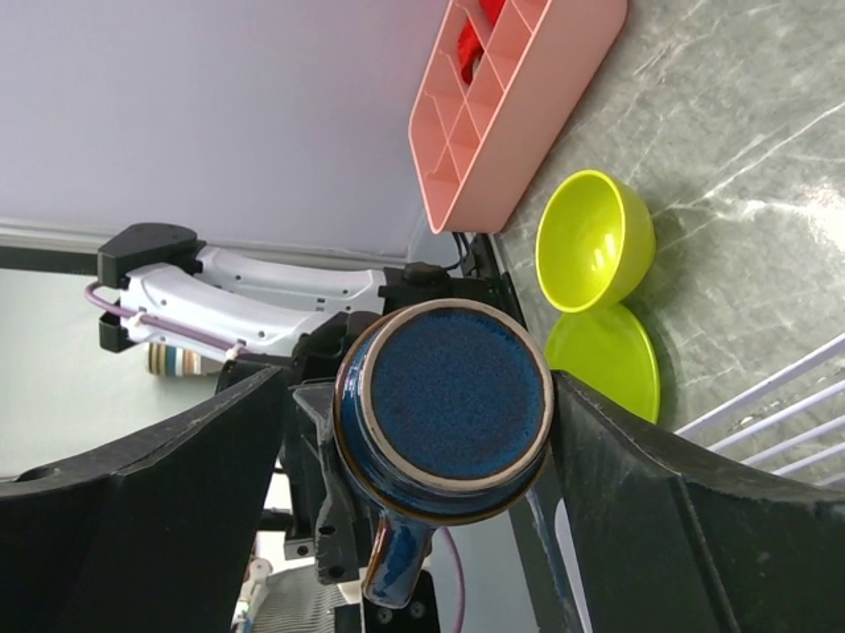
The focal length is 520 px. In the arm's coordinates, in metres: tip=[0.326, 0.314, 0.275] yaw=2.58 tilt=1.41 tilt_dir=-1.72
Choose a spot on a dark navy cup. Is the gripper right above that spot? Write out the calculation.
Dark navy cup: pixel (444, 398)
Going straight down, the gripper lands at: (413, 377)
Error right in the image: about 0.022 m
Error up in the image: about -0.009 m
Image right, in the arm's axes = (cos(yaw), sin(yaw)) = (cos(2.58), sin(2.58)) = (-0.846, 0.533)
Image up, in the arm's axes = (-sin(yaw), cos(yaw)) = (-0.533, -0.846)
Move = error right * image right + error up * image up = 0.022 * (-0.846, 0.533) + (-0.009) * (-0.533, -0.846) = (-0.014, 0.019) m
Target = tip + move = (0.326, 0.314) + (-0.014, 0.019) = (0.312, 0.333) m
Distance to move = sqrt((-0.014)^2 + 0.019^2) = 0.024 m
Lined up (within 0.02 m)? 0.024 >= 0.02, so no
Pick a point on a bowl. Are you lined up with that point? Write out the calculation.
Bowl: pixel (597, 230)
Going straight down, the gripper lands at: (413, 377)
Error right in the image: about -0.186 m (measured parallel to the ground, though from here the point appears right of the landing spot)
Error up in the image: about 0.158 m
Image right, in the arm's axes = (cos(yaw), sin(yaw)) = (cos(2.58), sin(2.58)) = (-0.846, 0.533)
Image up, in the arm's axes = (-sin(yaw), cos(yaw)) = (-0.533, -0.846)
Move = error right * image right + error up * image up = -0.186 * (-0.846, 0.533) + 0.158 * (-0.533, -0.846) = (0.073, -0.233) m
Target = tip + move = (0.326, 0.314) + (0.073, -0.233) = (0.399, 0.081) m
Distance to move = sqrt(0.073^2 + (-0.233)^2) = 0.244 m
Lined up (within 0.02 m)? 0.244 >= 0.02, so no
